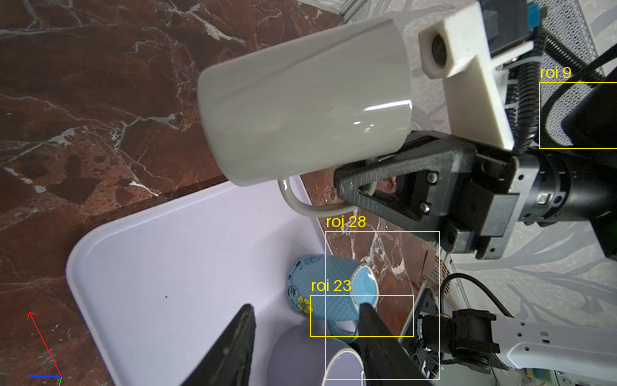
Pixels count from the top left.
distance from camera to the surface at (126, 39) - 24.7 cm
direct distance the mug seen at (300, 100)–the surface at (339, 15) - 65.8 cm
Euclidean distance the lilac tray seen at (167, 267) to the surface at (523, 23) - 32.5 cm
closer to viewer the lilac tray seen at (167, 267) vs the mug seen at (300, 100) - the mug
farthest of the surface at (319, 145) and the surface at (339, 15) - the surface at (339, 15)
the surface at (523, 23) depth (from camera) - 12.1 cm
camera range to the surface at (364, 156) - 13.5 cm
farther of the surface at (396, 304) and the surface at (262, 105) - the surface at (396, 304)
